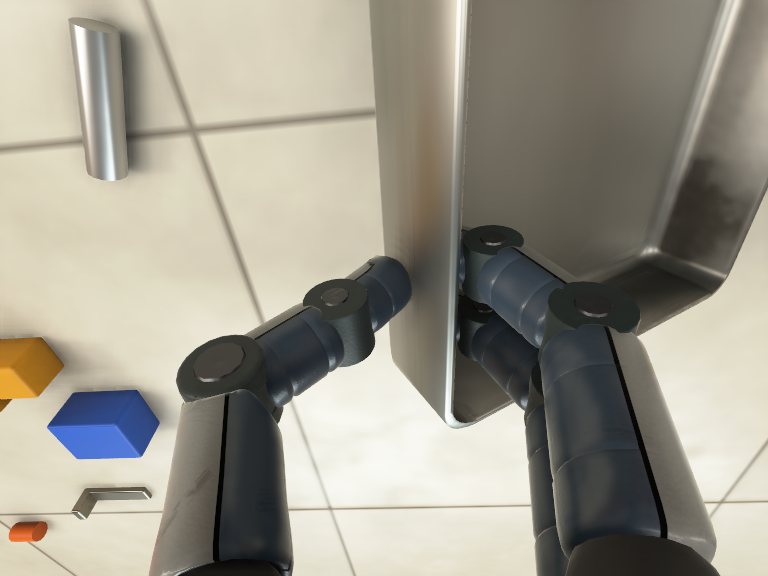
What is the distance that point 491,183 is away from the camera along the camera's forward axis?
0.418 ft

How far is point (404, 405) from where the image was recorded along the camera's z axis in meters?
0.300

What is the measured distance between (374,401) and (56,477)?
1.020 feet

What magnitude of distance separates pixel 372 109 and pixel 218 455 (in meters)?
0.155

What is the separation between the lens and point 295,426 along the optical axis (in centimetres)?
31.9

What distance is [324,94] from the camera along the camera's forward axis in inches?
6.96

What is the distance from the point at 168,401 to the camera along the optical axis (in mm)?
305

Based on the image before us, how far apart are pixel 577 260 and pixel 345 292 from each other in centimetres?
11.2

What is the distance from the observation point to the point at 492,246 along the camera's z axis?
92mm

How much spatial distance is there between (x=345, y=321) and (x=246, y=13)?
13.8cm

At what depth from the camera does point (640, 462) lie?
49mm

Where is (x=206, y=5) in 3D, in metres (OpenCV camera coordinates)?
(-0.067, -0.107, 0.159)

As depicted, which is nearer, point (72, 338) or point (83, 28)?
point (83, 28)

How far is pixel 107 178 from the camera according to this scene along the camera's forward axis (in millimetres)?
187

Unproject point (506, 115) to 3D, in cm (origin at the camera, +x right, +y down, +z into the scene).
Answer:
(3.5, -4.9, 11.9)

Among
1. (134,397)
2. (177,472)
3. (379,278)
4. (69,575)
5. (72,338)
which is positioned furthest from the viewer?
(69,575)

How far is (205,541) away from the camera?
0.179 feet

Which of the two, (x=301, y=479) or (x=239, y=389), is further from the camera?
(x=301, y=479)

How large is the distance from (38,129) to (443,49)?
20.6cm

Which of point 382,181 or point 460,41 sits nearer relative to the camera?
point 460,41

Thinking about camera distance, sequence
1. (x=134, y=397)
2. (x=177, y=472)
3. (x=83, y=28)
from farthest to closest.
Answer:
(x=134, y=397)
(x=83, y=28)
(x=177, y=472)

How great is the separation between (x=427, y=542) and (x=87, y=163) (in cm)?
44.0

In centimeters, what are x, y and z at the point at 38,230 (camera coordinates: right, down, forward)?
(-18.2, -3.0, 22.1)
